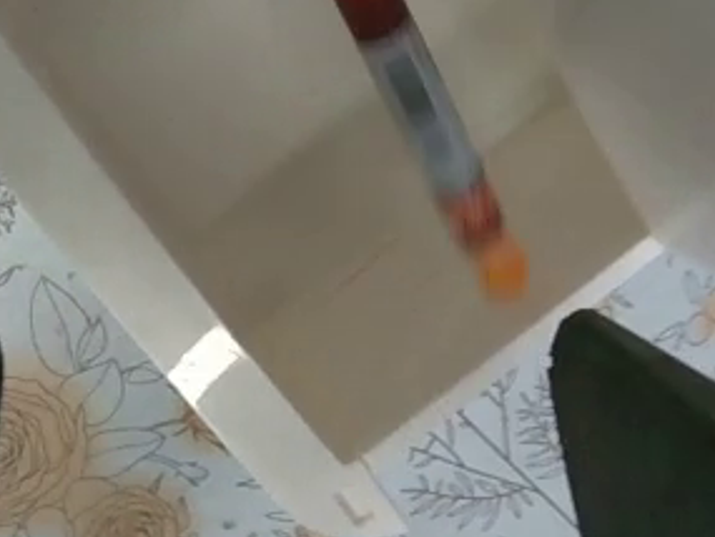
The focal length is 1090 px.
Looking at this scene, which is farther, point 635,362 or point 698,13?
point 698,13

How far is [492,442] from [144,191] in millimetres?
123

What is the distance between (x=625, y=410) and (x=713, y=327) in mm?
214

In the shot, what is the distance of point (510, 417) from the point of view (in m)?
0.31

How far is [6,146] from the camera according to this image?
163 millimetres

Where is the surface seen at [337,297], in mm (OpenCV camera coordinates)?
(-5, 6, 254)

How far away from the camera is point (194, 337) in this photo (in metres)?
0.18

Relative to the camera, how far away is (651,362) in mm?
121

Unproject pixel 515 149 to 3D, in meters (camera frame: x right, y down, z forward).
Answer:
(0.037, -0.029, 0.262)

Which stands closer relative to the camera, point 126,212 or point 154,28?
point 126,212

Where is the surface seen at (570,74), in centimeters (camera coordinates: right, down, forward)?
(3.8, -3.5, 19.5)

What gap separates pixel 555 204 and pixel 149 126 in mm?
92

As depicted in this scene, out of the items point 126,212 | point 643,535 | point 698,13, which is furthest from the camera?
point 126,212

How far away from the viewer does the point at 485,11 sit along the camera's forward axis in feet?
0.84

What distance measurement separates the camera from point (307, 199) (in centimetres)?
26.0

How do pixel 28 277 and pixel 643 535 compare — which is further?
pixel 28 277

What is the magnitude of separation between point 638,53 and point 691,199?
0.03 meters

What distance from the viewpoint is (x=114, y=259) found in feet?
0.57

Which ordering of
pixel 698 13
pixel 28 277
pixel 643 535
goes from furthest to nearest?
pixel 28 277 > pixel 698 13 > pixel 643 535

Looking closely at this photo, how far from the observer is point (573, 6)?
0.572 ft

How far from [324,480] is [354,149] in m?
0.09

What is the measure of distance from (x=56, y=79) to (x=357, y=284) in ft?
0.27

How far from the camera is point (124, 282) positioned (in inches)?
6.95
